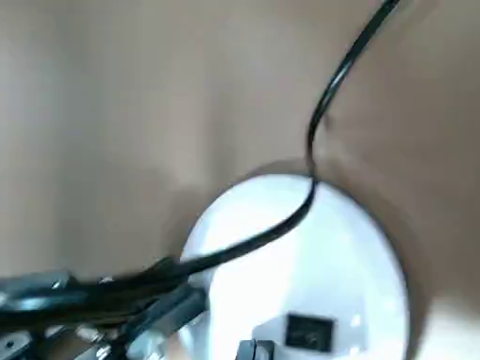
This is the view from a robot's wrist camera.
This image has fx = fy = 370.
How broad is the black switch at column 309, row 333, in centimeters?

The real width of the black switch at column 309, row 333 is roughly 2.3 cm.

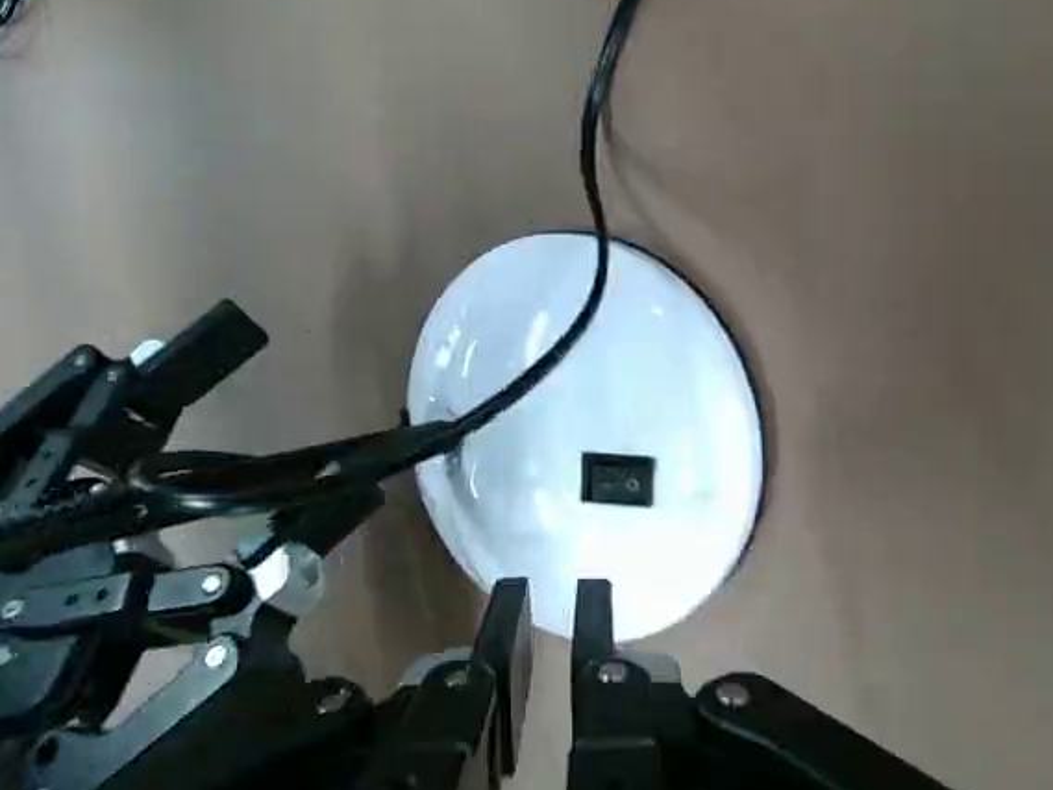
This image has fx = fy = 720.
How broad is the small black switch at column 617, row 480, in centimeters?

The real width of the small black switch at column 617, row 480 is roughly 1.6 cm.

